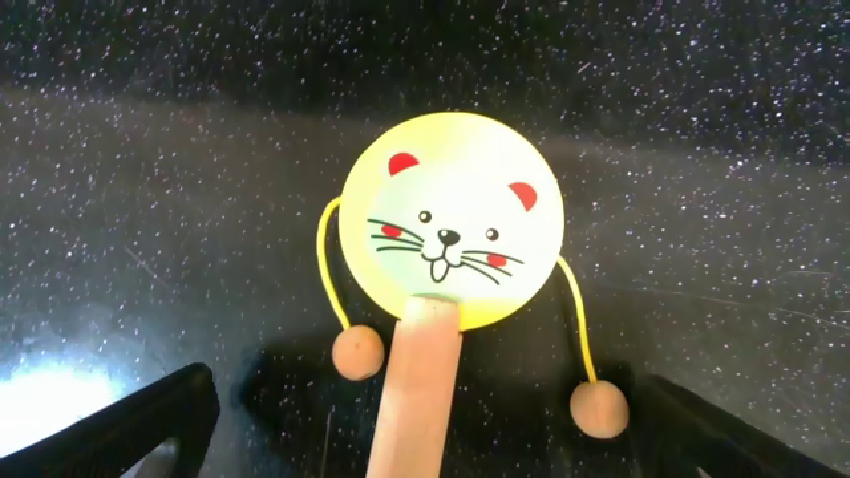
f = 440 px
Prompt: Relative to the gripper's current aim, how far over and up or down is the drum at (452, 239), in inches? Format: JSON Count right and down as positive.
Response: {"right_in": 0.2, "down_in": -1.2}

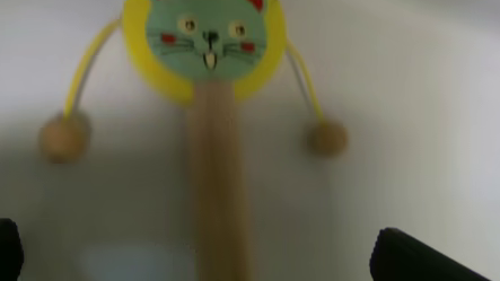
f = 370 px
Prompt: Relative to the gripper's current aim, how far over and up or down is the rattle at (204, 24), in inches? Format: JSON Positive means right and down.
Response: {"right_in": 0.1, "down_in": -1.7}

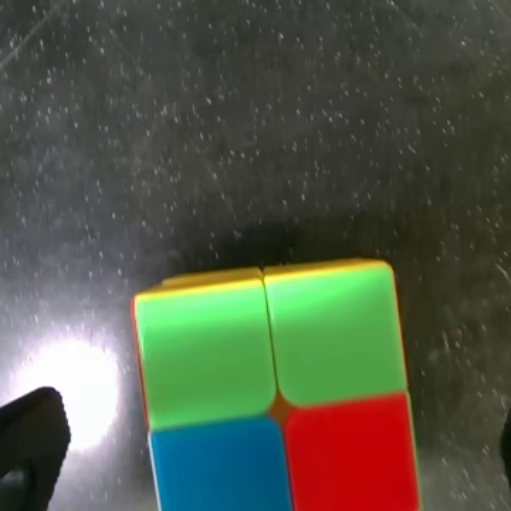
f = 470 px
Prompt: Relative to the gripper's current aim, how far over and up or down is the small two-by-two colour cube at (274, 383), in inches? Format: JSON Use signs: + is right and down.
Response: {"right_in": -0.1, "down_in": 0.0}

